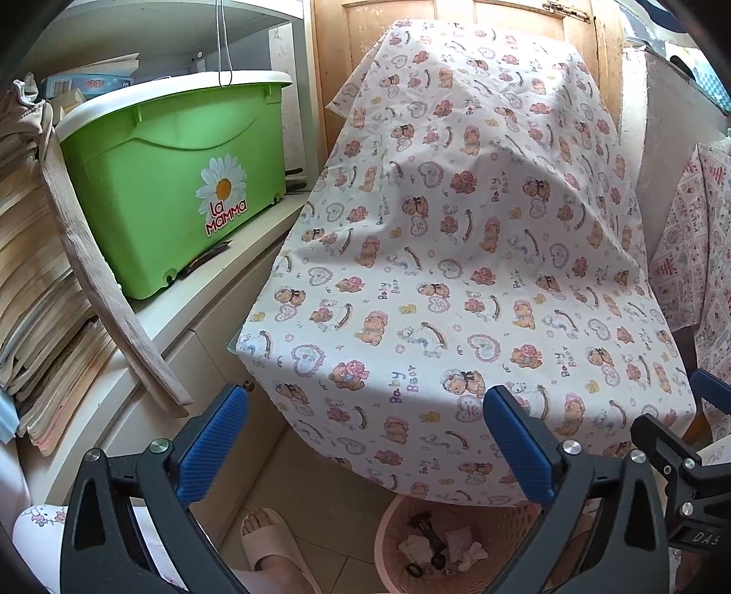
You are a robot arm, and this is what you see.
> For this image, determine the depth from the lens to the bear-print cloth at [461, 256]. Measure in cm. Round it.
34 cm
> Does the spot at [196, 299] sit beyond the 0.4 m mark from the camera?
No
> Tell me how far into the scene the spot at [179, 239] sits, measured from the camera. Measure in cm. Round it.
32 cm
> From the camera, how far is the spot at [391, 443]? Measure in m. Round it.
0.26 m
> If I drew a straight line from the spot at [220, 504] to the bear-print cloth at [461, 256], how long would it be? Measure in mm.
601 mm
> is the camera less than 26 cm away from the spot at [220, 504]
No
